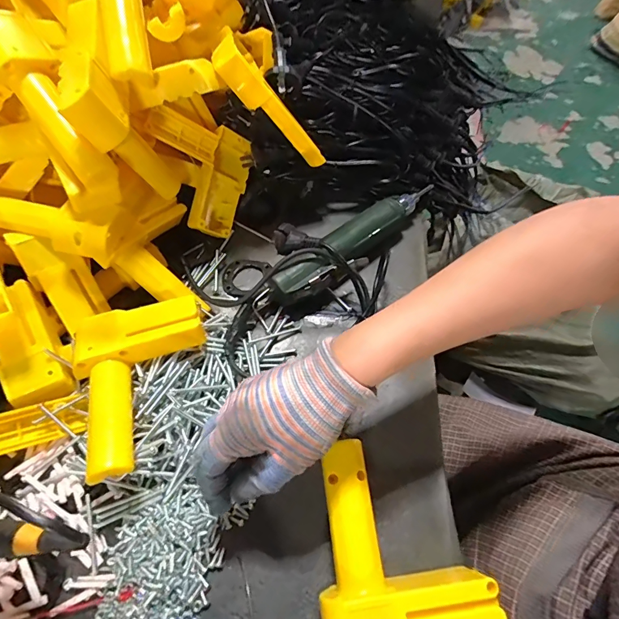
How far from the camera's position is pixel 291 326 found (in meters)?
0.406

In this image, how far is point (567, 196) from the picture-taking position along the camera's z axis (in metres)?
0.977

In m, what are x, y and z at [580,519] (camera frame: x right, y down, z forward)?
(0.243, 0.188, 0.346)

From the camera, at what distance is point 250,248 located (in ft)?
1.540

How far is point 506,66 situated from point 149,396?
2.714 meters

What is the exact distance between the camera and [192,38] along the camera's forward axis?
408mm

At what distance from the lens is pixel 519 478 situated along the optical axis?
0.429 meters

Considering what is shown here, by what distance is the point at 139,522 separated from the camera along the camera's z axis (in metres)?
0.304

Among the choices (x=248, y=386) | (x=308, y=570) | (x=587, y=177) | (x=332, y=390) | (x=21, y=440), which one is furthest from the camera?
(x=587, y=177)

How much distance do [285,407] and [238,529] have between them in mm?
139

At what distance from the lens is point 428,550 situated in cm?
30.3

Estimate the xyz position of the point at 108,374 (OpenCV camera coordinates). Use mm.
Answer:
(-168, 55, 323)

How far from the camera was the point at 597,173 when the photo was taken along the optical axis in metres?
1.760

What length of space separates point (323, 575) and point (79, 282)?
336mm

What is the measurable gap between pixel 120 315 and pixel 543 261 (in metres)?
0.342

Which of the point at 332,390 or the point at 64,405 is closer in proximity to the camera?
the point at 332,390

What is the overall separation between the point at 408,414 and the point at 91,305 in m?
0.320

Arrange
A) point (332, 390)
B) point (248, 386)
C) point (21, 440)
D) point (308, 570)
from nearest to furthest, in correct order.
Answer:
point (332, 390), point (248, 386), point (308, 570), point (21, 440)

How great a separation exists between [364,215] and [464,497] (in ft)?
1.126

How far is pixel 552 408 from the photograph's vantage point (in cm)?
110.6

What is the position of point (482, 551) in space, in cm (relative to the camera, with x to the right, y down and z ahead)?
(18.0, 25.2, 40.2)

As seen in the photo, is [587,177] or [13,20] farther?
[587,177]
